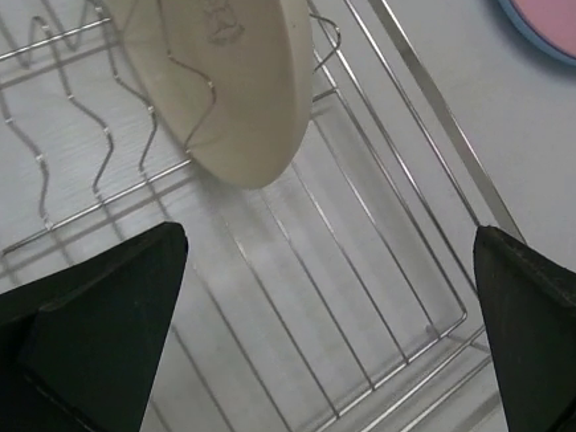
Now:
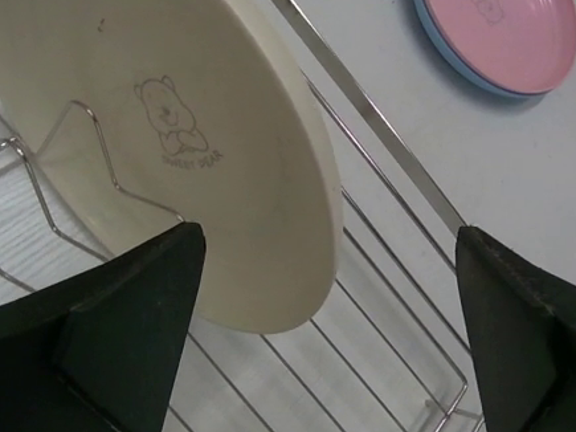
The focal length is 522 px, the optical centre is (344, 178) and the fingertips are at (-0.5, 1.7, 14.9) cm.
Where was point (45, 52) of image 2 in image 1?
out of view
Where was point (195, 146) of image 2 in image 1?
[227, 22]
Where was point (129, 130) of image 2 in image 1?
[181, 5]
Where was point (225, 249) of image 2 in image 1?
[238, 113]
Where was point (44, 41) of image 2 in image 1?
out of view
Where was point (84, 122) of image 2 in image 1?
[151, 0]
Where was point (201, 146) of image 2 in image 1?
[231, 22]
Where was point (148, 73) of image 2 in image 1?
out of view
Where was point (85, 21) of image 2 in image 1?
out of view
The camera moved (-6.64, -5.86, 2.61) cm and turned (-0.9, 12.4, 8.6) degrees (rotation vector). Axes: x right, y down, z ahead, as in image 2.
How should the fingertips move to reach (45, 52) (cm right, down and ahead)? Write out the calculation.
Same point in image 1: out of view, so can't triangulate
Depth by eye: about 22.3 cm
Right of the camera: about -12.9 cm
Down from the camera: about -5.5 cm
From the fingertips = (right, down, depth) - fingertips = (-12.9, -5.5, 22.3) - (-0.5, 1.7, 14.9) = (-12.4, -7.2, 7.4) cm
Would the fingertips close on that exact spot? no
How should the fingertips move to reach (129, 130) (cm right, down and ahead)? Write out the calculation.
Same point in image 1: (181, 5)
Lens distortion: small
Without the rotation = (181, 5) rotated by (0.9, -12.4, -8.6) degrees = (16, 15)
Shift in y = 15 - 130 = -115 px
Pixels from centre = 15 - 178 = -163 px
Depth = (focal length * move down - pixels from centre * move ahead) / shift = (522 * (-5.86) - (-163) * 2.61) / (-115) = (-3058.92 - (-425.43)) / (-115) = -2633.49 / (-115) = 22.9 cm
Right of the camera = (x - centre x) * depth / focal length = (129 - 344) * 22.9 / 522 = -9.4 cm
Down from the camera = (y - centre y) * depth / focal length = (130 - 178) * 22.9 / 522 = -2.1 cm
From the fingertips = (right, down, depth) - fingertips = (-9.4, -2.1, 22.9) - (-0.5, 1.7, 14.9) = (-8.9, -3.8, 8.0) cm
Would the fingertips close on that exact spot? no
